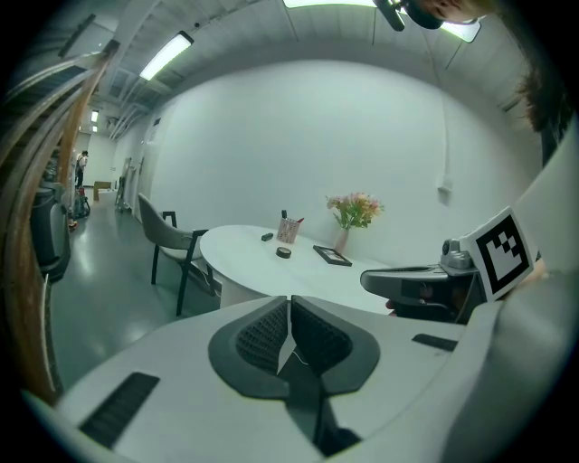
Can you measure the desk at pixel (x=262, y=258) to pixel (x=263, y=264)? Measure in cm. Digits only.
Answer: 4.0
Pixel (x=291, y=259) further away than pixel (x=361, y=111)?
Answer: no
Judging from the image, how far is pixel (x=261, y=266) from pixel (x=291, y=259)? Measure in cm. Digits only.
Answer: 12.4
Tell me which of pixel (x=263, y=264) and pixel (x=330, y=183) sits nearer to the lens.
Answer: pixel (x=263, y=264)
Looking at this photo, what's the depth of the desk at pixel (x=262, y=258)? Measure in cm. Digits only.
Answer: 39.6
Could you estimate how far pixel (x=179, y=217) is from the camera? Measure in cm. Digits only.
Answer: 127.9
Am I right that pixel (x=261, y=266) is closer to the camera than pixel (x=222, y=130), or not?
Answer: yes
